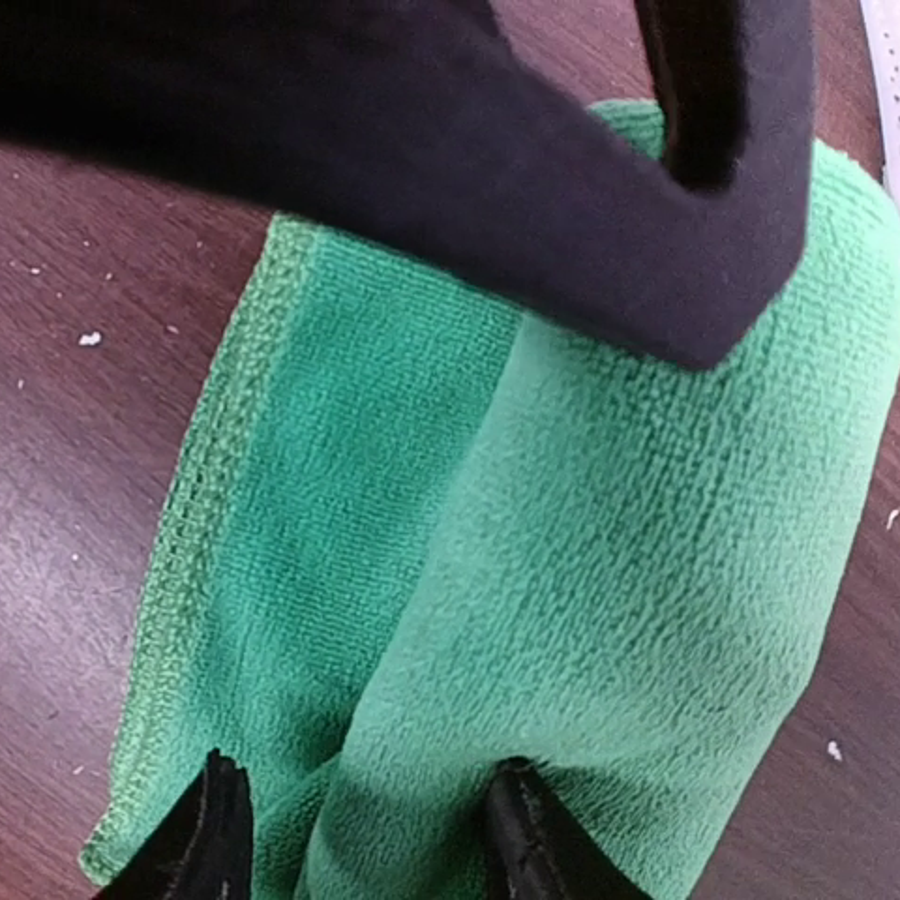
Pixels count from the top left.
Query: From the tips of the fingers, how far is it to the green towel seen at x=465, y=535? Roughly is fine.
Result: The green towel seen at x=465, y=535 is 2 in away.
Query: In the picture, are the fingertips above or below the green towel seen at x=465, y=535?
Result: In the picture, the fingertips are below the green towel seen at x=465, y=535.
